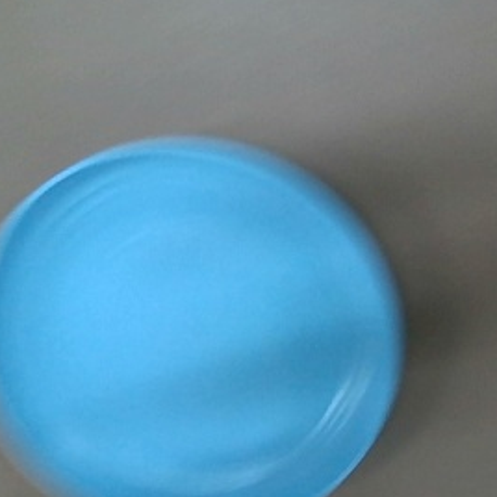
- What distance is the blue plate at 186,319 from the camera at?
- 34.9 cm
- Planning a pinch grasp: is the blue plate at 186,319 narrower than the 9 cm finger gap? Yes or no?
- No
